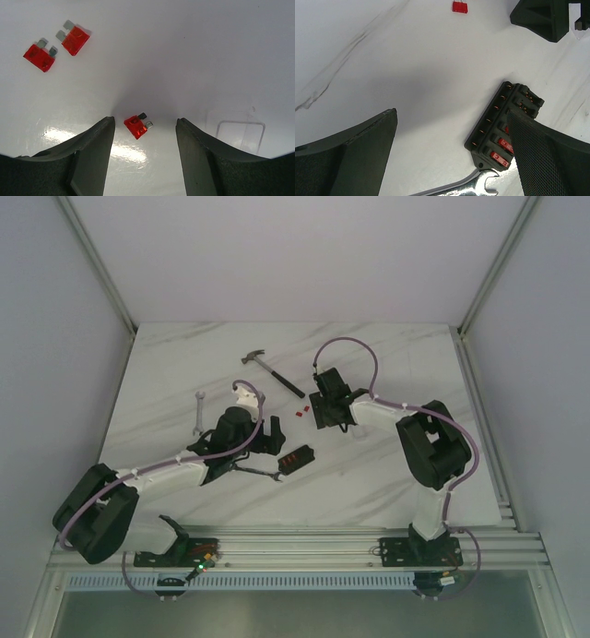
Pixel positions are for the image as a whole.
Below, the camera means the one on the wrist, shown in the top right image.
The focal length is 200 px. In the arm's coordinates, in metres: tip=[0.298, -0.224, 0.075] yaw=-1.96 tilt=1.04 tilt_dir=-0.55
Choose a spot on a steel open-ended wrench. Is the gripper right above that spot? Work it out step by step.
Steel open-ended wrench: pixel (456, 191)
Going straight down, the gripper lands at: (429, 112)
Offset right in the picture ≈ 0.030 m
Offset up in the picture ≈ -0.084 m
Picture right, in the arm's axes = (cos(yaw), sin(yaw)) = (cos(-1.96), sin(-1.96)) = (-0.379, -0.925)
Picture up, in the arm's axes = (-sin(yaw), cos(yaw)) = (0.925, -0.379)
Move = offset right · picture right + offset up · picture up = 0.030 · (-0.379, -0.925) + (-0.084) · (0.925, -0.379) = (-0.089, 0.004) m
Target = tip + move = (0.298, -0.224) + (-0.089, 0.004) = (0.209, -0.220) m
Distance to move = √((-0.089)² + 0.004²) = 0.089 m
Lined up (within 0.02 m)? 0.089 ≥ 0.02, so no
